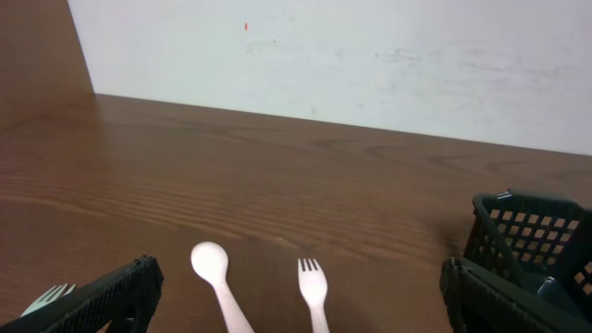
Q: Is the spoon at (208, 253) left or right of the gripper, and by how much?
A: 8.9 cm to the left
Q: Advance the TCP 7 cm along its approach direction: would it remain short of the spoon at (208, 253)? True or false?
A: true
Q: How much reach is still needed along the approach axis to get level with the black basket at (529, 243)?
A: roughly 16.0 cm
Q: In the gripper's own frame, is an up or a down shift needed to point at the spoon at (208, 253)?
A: down
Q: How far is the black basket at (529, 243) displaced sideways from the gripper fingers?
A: 22.8 cm to the right
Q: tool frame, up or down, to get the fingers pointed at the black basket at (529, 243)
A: down
